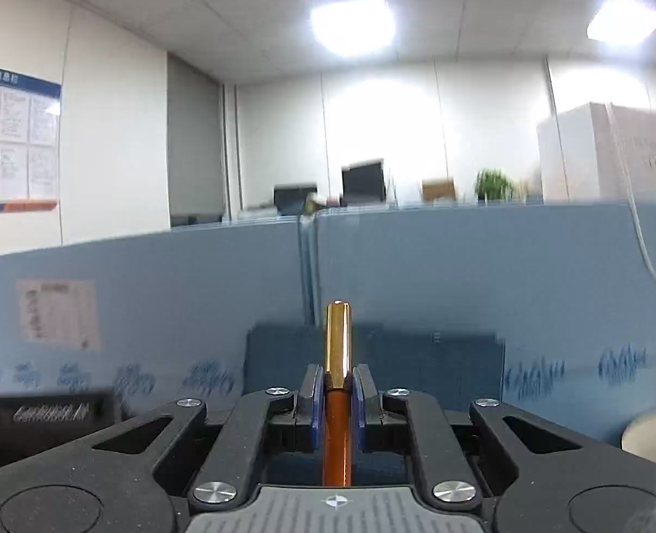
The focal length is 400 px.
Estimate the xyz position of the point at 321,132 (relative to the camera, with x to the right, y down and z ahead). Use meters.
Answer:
(-0.068, -1.344, 3.948)

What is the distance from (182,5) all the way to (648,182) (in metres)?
2.99

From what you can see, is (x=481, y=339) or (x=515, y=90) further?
(x=515, y=90)

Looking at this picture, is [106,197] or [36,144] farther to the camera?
[106,197]

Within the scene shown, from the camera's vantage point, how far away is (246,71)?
146.39 inches

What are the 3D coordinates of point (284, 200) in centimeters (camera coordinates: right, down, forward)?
(-40.7, -62.6, 380.8)

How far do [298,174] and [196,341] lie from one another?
3807 mm

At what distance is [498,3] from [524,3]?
0.21 metres

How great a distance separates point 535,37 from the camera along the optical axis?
2.95 metres

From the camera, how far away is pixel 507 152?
3.50 metres

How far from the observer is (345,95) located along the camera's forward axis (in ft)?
12.70

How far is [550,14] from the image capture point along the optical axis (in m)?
2.47

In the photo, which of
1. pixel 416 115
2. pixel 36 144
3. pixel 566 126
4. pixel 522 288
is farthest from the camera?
pixel 416 115

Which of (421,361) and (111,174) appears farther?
(111,174)

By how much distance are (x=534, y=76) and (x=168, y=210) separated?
11.971 ft

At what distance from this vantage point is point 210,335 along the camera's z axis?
350 millimetres

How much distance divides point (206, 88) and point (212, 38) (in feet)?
2.61

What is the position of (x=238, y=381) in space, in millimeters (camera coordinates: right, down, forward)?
(-81, 104, 352)

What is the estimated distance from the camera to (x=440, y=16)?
2743 mm

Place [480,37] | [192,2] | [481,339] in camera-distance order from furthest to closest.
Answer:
[480,37]
[192,2]
[481,339]

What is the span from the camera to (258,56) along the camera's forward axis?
11.172ft

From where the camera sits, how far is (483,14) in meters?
2.65

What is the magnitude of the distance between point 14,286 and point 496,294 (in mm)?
498
